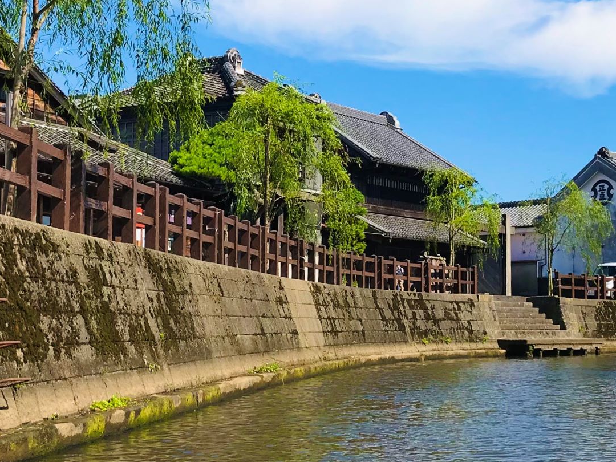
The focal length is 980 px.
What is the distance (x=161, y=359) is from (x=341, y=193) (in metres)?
20.7

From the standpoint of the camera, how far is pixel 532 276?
54.5 m

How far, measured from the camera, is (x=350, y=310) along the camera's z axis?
28.4 meters

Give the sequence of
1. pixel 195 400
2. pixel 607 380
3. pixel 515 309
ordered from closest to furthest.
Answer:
pixel 195 400 < pixel 607 380 < pixel 515 309

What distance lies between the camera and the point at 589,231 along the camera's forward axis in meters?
48.8

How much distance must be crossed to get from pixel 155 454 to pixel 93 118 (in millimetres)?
7731

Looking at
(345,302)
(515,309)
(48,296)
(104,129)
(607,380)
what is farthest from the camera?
(515,309)

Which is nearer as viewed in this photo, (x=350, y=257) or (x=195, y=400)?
(x=195, y=400)

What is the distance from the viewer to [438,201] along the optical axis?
42324 millimetres

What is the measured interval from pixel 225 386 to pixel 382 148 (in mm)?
28762

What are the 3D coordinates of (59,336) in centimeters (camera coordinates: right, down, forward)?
(-280, 119, 1113)

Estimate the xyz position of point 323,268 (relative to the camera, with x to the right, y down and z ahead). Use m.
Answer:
(0.45, 1.08, 28.71)

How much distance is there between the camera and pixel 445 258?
45.3m

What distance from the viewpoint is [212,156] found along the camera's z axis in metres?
32.3

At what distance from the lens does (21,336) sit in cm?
1021

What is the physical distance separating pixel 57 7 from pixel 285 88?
18.3 meters

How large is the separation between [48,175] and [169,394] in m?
3.51

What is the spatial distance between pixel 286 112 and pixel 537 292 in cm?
2525

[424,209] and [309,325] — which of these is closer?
[309,325]

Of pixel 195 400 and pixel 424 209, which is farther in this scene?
pixel 424 209

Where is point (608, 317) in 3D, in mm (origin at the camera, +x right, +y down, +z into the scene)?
(12312, 3533, 40424)

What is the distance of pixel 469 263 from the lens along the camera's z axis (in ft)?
155

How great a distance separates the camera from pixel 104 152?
17.1 meters
